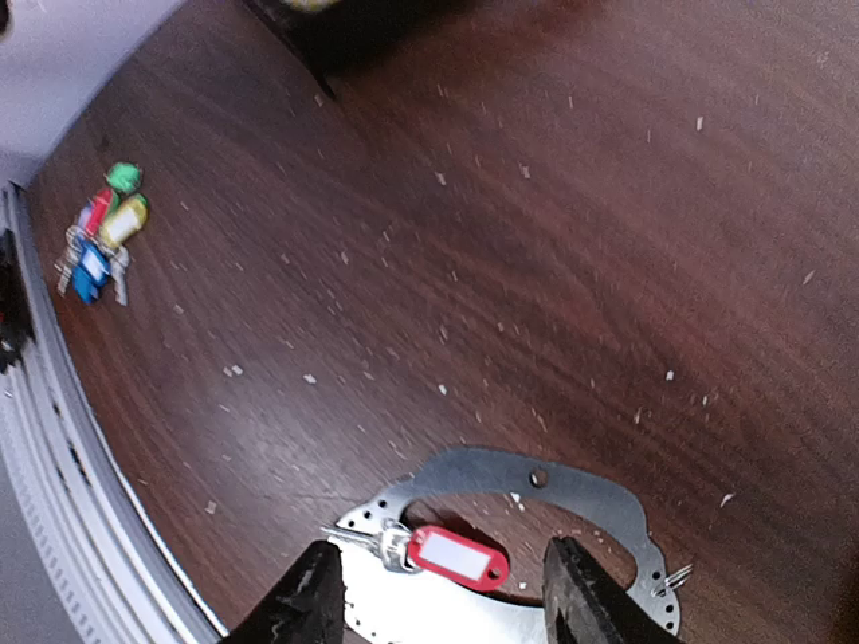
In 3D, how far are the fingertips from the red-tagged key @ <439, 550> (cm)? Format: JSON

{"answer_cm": 11}

